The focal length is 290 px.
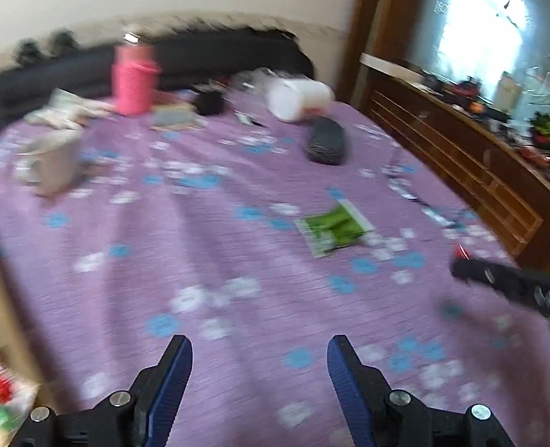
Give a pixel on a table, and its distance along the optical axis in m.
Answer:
(215, 240), 0.280 m

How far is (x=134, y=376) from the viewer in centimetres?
16.5

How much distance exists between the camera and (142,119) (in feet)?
1.611

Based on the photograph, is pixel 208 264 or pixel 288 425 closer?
pixel 288 425

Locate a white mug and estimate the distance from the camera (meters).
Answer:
[50, 167], 0.265 meters

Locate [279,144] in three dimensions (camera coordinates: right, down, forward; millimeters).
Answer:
(9, -131, 469)

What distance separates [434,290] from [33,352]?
0.395 m

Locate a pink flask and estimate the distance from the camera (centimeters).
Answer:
[132,81], 45.8 centimeters

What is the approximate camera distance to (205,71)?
131.7 cm

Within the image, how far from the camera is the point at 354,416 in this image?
0.072 m

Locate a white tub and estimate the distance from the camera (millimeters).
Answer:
[300,98], 506 millimeters

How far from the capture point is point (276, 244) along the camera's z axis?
0.950 ft

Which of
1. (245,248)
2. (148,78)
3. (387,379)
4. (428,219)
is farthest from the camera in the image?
(148,78)

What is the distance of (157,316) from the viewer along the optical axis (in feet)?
0.678

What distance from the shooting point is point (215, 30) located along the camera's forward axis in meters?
1.313

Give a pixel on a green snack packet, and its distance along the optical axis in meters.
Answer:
(333, 228), 0.296 meters

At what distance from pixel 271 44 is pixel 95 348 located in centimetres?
162.6

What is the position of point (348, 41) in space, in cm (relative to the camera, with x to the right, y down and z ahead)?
(43.6, -108.3, 142.8)

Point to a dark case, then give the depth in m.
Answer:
(326, 141), 0.441 m

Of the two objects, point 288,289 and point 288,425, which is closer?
point 288,425

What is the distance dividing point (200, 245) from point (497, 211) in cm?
98.3

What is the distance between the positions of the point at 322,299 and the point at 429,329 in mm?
116

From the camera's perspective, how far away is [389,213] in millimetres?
379
